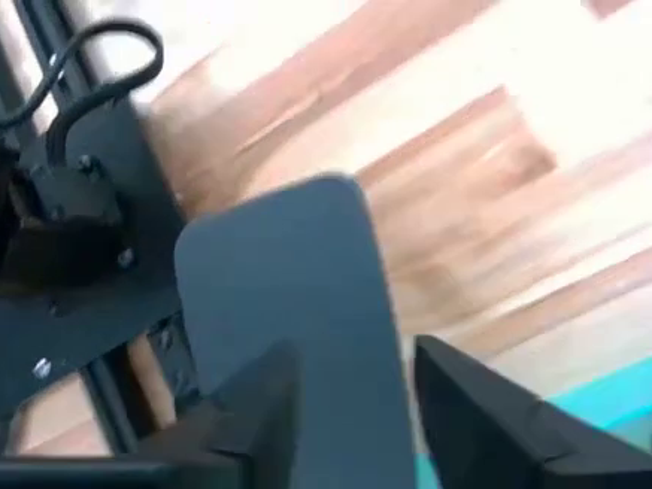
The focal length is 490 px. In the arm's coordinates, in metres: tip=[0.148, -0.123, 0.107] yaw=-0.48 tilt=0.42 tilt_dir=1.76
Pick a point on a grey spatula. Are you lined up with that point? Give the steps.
Grey spatula: at (299, 312)
Where the gripper would land: (381, 328)
Error right in the image ≈ -0.029 m
Error up in the image ≈ 0.004 m
Image right, in the arm's axes = (cos(yaw), sin(yaw)) = (cos(-0.48), sin(-0.48)) = (0.887, -0.462)
Image up, in the arm's axes = (-sin(yaw), cos(yaw)) = (0.462, 0.887)
Move = error right × image right + error up × image up = -0.029 × (0.887, -0.462) + 0.004 × (0.462, 0.887) = (-0.024, 0.017) m
Goal = tip + move = (0.148, -0.123) + (-0.024, 0.017) = (0.124, -0.106) m
Length of the move = √((-0.024)² + 0.017²) = 0.029 m
Lined up (within 0.02 m)? 0.029 ≥ 0.02, so no
